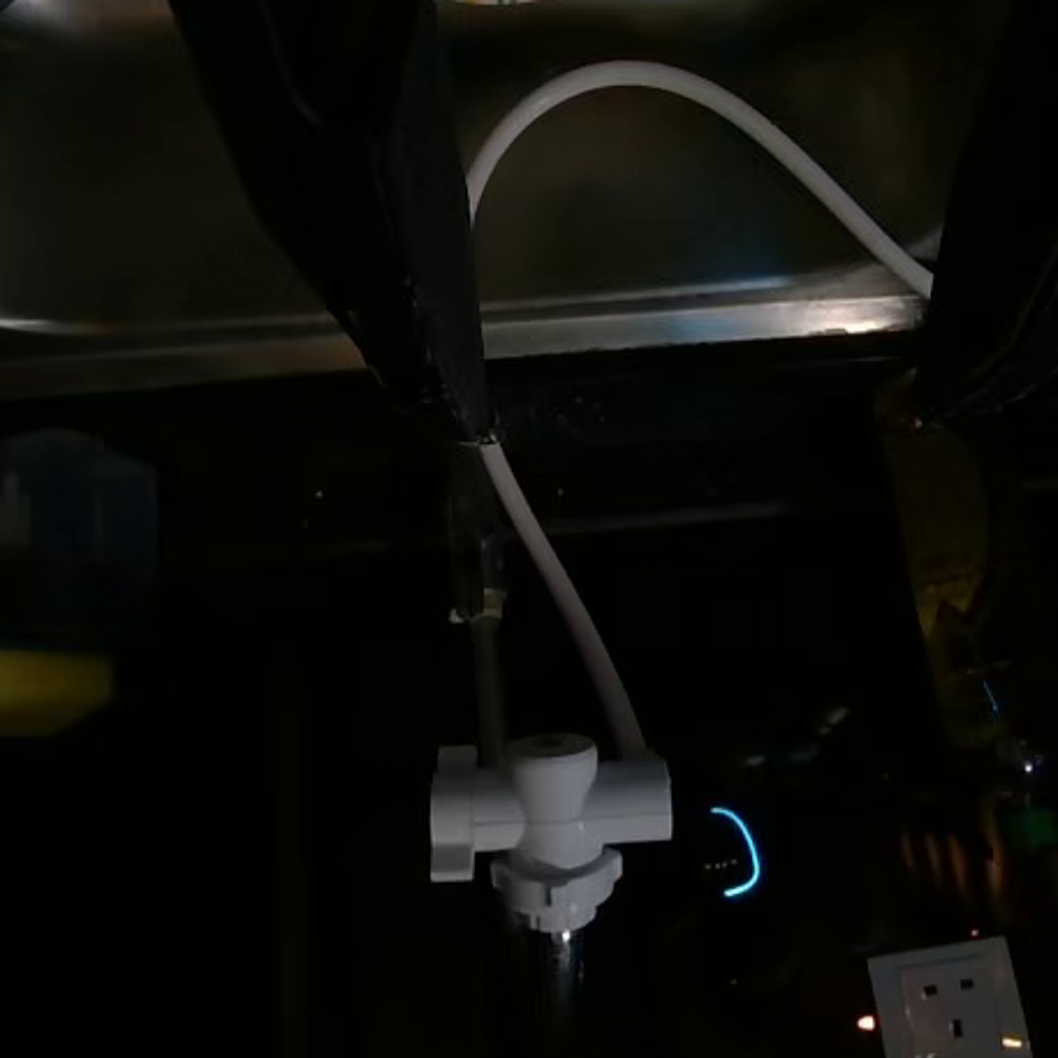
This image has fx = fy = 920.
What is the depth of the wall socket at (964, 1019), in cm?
52.2
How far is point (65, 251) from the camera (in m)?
0.439
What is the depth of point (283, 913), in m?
0.492
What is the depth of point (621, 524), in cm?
56.3
